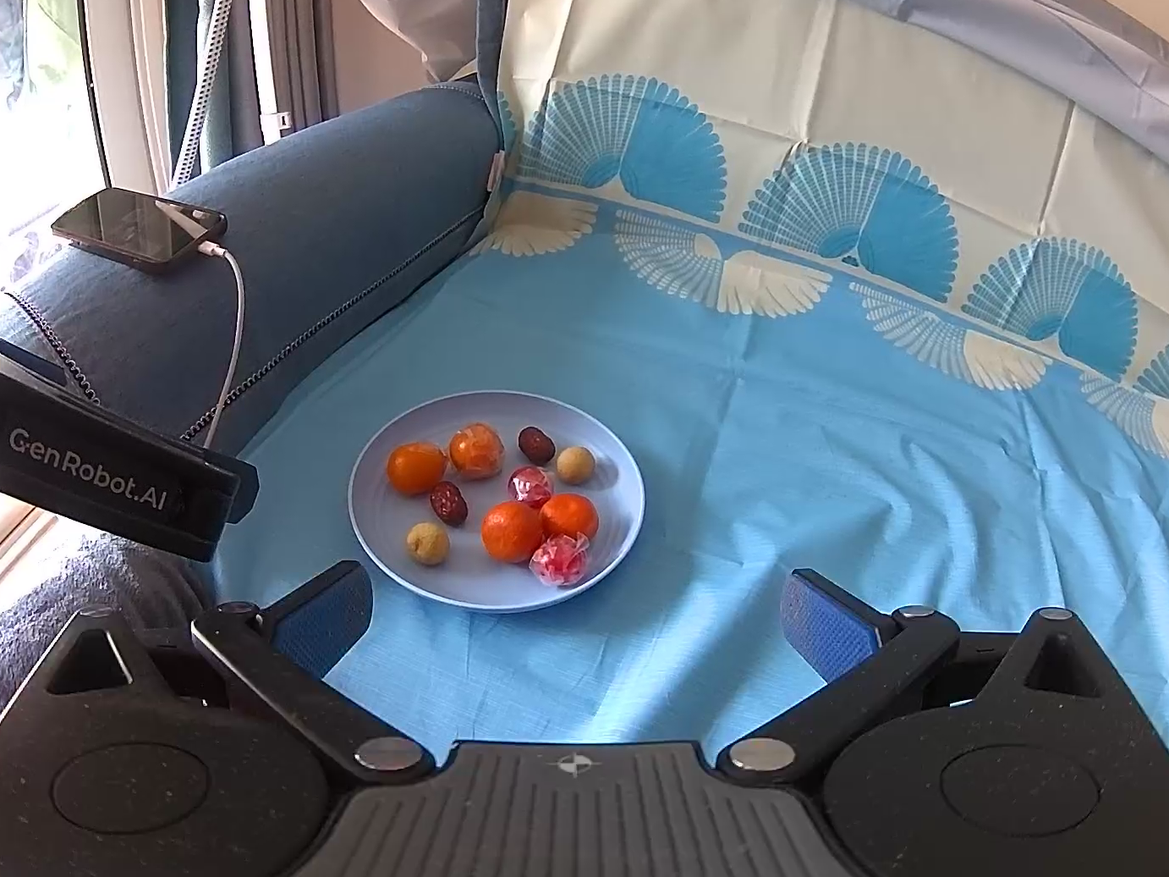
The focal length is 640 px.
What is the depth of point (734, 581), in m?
0.372
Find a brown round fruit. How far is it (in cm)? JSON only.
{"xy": [538, 448], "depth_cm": 44.3}
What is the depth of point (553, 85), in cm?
67.7
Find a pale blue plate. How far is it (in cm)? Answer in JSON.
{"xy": [477, 581], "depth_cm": 36.3}
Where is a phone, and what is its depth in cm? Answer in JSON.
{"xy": [139, 230], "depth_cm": 36.2}
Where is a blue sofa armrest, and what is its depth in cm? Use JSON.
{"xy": [345, 215], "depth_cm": 50.9}
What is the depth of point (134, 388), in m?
0.326
